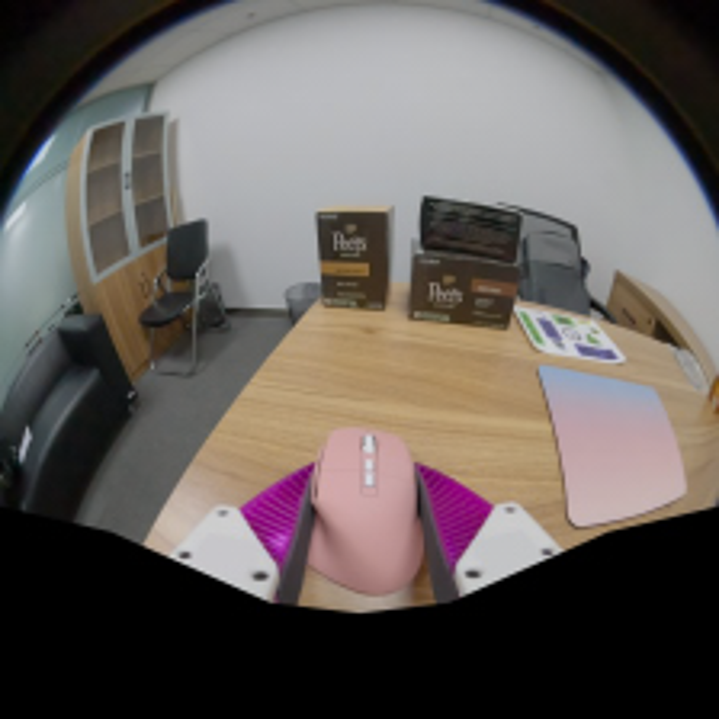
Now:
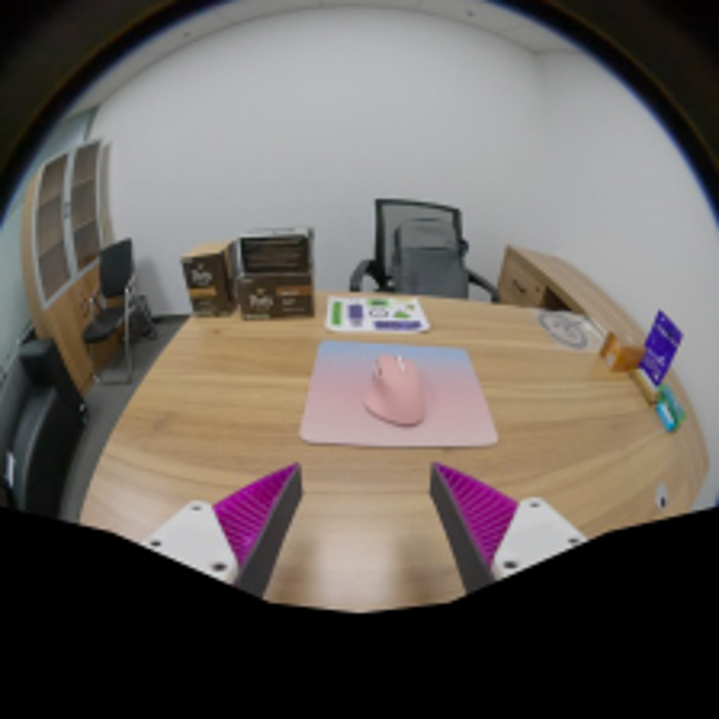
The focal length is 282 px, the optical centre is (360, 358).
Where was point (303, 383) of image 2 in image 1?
[545, 431]
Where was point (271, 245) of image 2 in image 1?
[472, 216]
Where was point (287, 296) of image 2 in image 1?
[484, 294]
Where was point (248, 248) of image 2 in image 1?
[436, 214]
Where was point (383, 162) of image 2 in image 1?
[496, 166]
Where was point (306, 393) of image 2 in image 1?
[556, 447]
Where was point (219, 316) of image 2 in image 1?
[367, 308]
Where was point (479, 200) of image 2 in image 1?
[586, 220]
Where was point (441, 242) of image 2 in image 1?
[567, 259]
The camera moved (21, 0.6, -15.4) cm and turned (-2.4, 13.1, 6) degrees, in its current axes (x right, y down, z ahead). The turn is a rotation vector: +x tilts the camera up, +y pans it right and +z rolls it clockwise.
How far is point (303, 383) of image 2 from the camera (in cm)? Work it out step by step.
In image 1: (545, 431)
Lens distortion: too large to triangulate
Estimated depth ≈ 41.0 cm
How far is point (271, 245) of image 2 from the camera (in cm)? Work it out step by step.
In image 1: (472, 216)
Lens distortion: too large to triangulate
Estimated depth ≈ 46.4 cm
